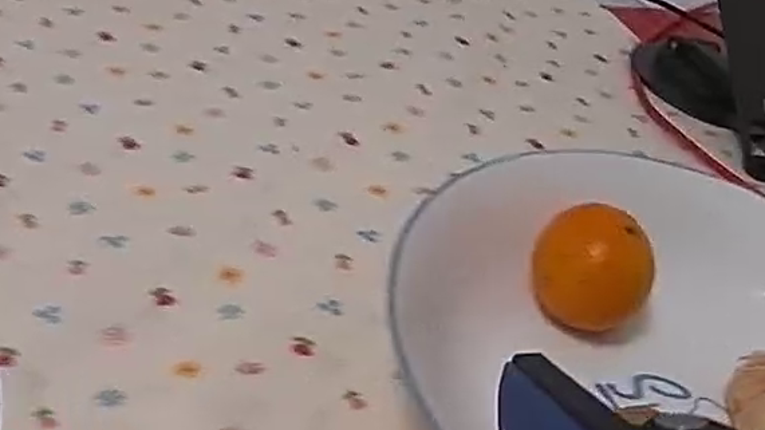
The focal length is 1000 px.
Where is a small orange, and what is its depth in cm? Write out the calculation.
Location: (594, 269)
Edges: (592, 202), (592, 332)
Size in pixels = 332 − 202 = 130 px
Real size ≈ 4.1 cm
Distance from the camera = focal length × real size / size in pixels = 1000 × 4.1 / 130 = 31.5 cm
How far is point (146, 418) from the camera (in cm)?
26.1
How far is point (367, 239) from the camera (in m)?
0.342
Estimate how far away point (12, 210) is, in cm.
32.8
